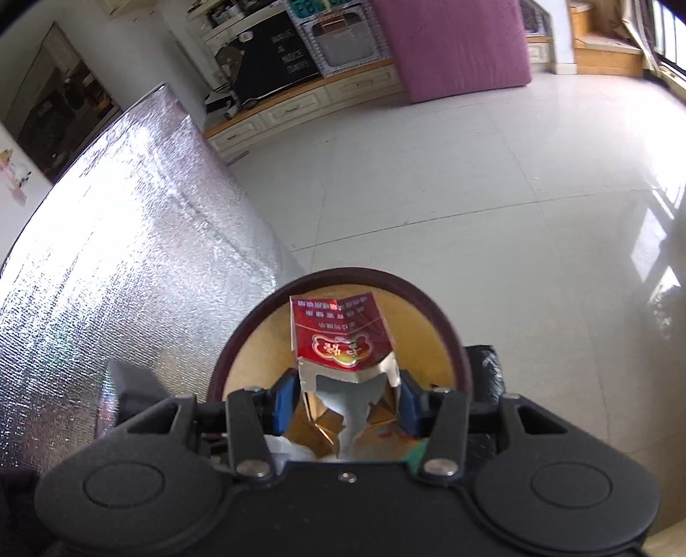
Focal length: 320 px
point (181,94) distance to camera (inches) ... 66.5
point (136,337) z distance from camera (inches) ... 11.8
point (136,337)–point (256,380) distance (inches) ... 5.9
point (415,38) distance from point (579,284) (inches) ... 52.0
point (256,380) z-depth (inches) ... 12.9
